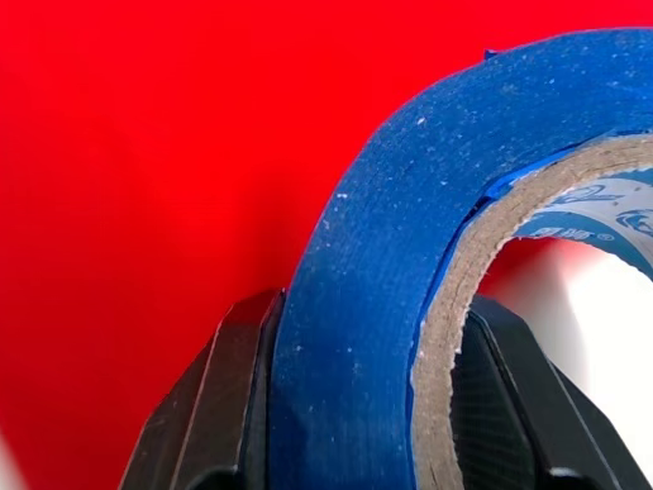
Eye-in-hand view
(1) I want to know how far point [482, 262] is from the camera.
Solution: 6.9 centimeters
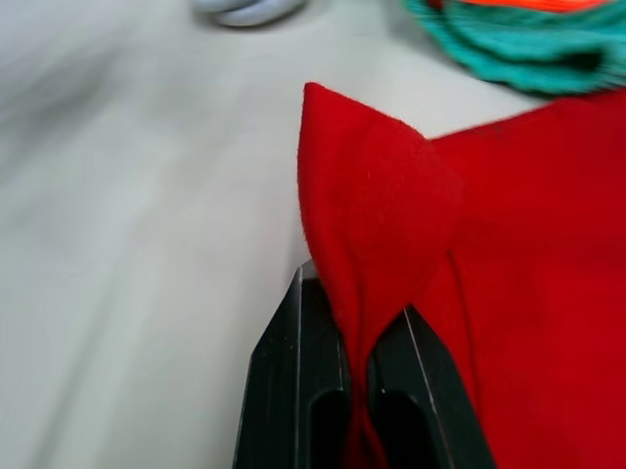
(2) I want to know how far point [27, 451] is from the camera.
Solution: 12.1 centimeters
